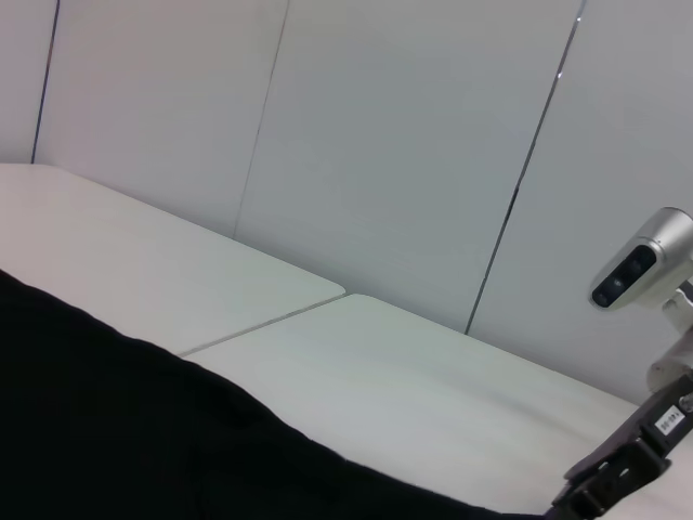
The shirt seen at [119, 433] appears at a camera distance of 42.9 centimeters.
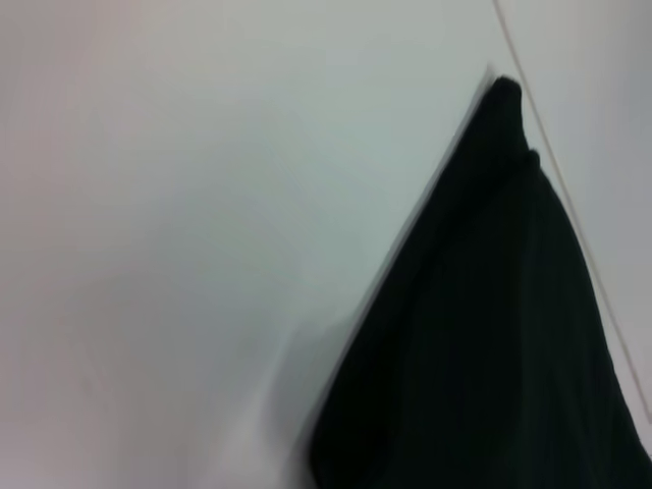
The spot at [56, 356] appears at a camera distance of 12.4 centimeters.
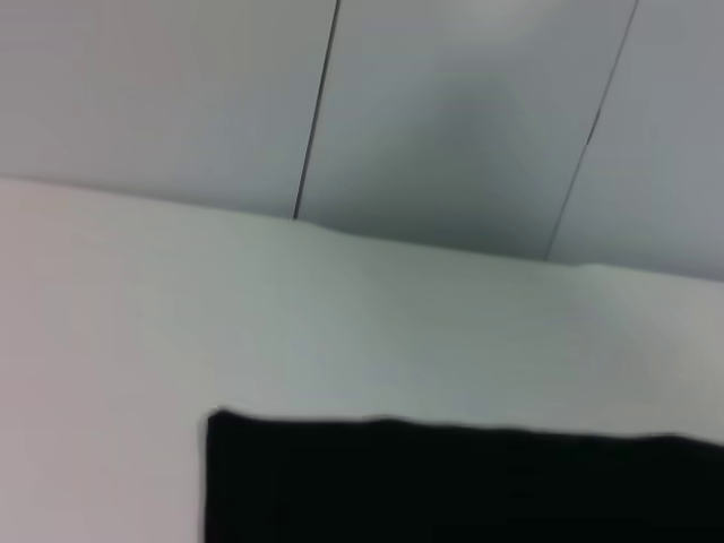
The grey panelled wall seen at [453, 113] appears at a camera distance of 85.4 centimeters.
